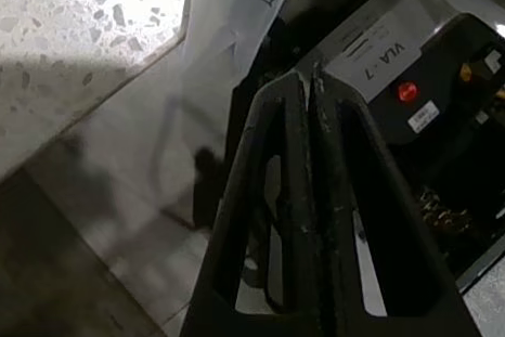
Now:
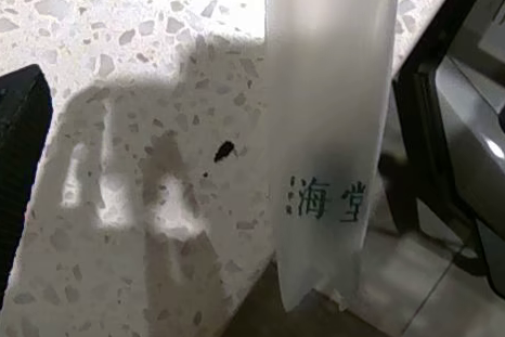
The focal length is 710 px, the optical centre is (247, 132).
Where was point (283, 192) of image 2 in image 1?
out of view
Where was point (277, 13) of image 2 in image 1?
out of view
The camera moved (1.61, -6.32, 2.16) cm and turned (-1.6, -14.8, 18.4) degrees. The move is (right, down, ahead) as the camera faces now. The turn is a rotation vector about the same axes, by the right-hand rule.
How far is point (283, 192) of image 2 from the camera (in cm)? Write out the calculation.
Match in image 1: out of view, so can't triangulate
Depth by eye ≈ 16.4 cm
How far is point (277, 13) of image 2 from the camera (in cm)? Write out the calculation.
Match in image 1: out of view, so can't triangulate
Depth by eye ≈ 17.3 cm
